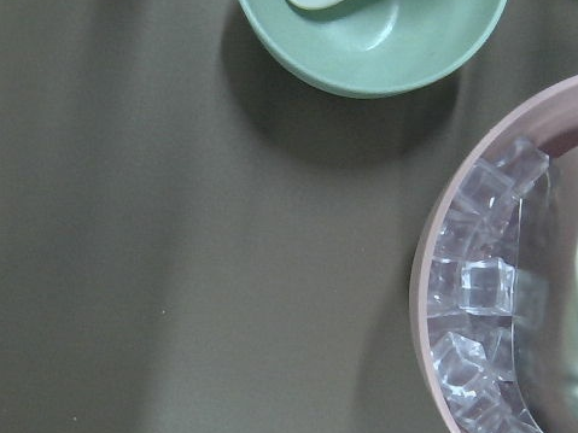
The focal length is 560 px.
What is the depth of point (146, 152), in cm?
31.2
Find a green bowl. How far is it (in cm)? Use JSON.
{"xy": [375, 45], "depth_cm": 31.8}
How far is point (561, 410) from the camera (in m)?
0.24
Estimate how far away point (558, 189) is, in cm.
26.5
